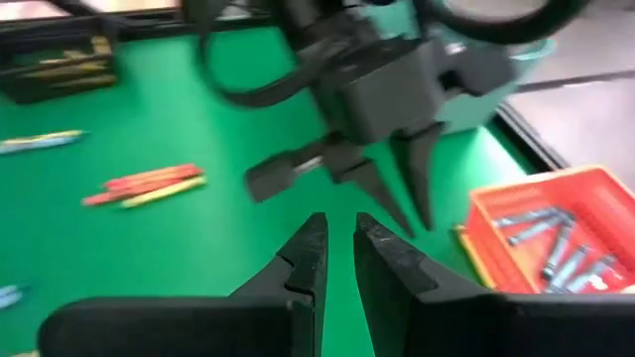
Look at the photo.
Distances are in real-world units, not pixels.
> distance point (351, 222) and point (334, 288)
approx. 2.8 inches
> Is distance camera to point (100, 123) smaller than 10 inches? (Y/N)
N
> From the camera, how far is point (306, 316)?
approx. 1.7 inches
